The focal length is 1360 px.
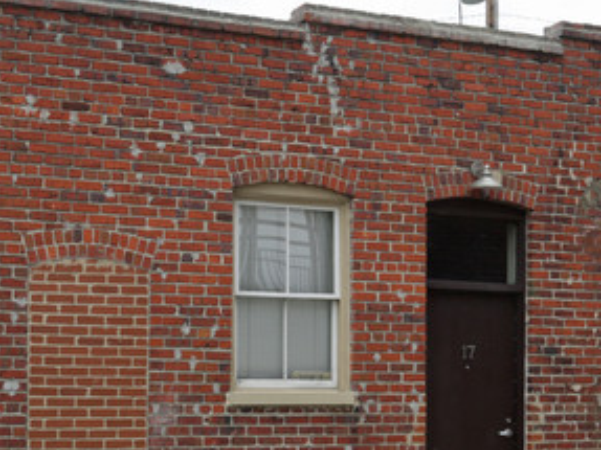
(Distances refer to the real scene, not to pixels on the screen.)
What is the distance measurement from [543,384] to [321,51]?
3363 millimetres

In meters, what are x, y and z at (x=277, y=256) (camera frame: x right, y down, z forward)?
(-0.18, 0.25, 10.81)

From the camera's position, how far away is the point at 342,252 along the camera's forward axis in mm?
10897

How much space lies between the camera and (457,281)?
11.4 metres

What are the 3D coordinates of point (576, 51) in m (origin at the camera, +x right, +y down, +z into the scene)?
(2.42, -1.52, 11.71)

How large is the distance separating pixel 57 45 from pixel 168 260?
1.78m

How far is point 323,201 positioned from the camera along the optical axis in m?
10.9

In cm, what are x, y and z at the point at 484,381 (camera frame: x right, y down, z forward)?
(156, 133, 1142)

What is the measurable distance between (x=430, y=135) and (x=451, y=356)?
6.12 ft

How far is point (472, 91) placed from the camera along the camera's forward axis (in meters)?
11.3

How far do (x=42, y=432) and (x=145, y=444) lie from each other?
0.74 meters

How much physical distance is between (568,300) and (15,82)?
16.0 ft

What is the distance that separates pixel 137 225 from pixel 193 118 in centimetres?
93

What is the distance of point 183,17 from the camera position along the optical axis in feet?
34.2

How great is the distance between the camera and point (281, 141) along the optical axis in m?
10.7

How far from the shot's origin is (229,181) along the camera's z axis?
10.5m

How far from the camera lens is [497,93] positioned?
11.4 m

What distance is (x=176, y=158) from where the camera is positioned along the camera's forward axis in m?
10.4
